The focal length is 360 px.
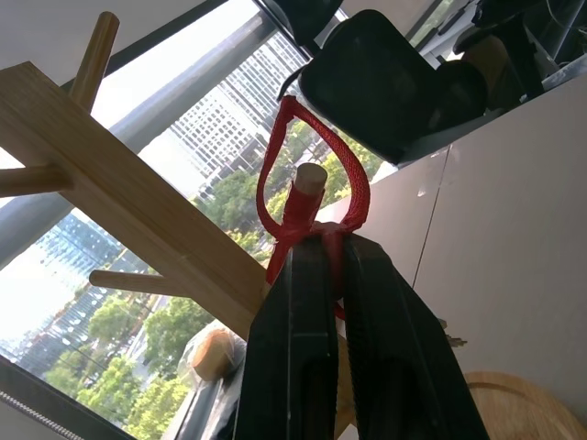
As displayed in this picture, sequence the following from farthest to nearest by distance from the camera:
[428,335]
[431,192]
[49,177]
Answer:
[431,192] → [49,177] → [428,335]

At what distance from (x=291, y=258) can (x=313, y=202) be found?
1.5 centimetres

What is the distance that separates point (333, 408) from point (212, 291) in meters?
0.069

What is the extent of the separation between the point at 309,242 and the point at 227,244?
4.9cm

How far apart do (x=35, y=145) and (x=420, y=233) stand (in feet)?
1.311

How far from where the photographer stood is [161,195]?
0.128 m

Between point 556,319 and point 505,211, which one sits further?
point 505,211

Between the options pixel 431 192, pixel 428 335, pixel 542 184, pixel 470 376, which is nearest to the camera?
pixel 428 335

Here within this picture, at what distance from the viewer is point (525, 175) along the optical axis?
372 mm

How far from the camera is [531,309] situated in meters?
0.254

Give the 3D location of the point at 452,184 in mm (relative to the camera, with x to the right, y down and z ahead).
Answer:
(206, -47, 467)

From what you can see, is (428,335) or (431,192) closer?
(428,335)

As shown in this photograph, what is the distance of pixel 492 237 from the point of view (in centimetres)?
33.9

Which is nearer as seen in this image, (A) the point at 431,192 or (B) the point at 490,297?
(B) the point at 490,297

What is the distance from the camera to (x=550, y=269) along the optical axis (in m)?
0.268

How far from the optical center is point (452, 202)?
436mm

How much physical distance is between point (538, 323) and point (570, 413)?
7.1cm

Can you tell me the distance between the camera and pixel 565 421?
0.180 m

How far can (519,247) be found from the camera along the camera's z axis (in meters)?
0.306

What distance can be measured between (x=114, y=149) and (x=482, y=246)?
32.4 centimetres

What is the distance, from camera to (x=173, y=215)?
12.7 centimetres

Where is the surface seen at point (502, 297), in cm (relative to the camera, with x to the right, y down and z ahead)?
(16.3, 6.0, 28.0)

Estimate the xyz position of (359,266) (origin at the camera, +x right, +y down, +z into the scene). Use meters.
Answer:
(0.014, 0.010, 0.078)
